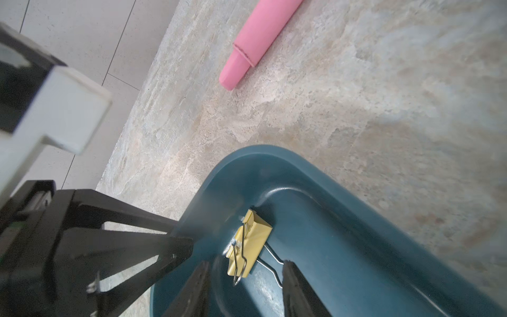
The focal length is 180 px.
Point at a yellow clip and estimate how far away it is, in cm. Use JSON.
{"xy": [257, 228], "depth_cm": 14.9}
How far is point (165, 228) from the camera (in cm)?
14.5
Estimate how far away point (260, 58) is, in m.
0.203
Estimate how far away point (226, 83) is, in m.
0.207
